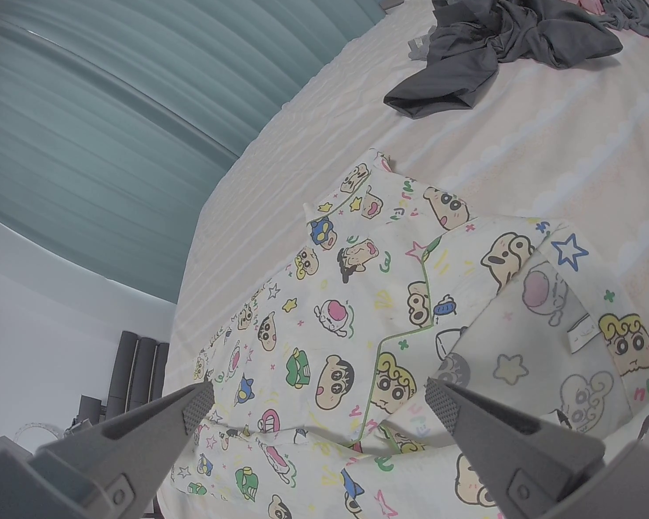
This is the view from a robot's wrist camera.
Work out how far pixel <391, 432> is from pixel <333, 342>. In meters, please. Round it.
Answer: Approximately 0.11 m.
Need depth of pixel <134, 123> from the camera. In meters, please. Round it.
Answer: Estimated at 0.98 m.
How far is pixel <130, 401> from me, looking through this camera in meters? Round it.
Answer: That's 1.21 m.
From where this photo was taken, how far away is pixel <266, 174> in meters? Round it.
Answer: Its depth is about 0.64 m.
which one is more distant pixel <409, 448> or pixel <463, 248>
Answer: I think pixel <463, 248>.
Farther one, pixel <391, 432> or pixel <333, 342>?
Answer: My answer is pixel <333, 342>.
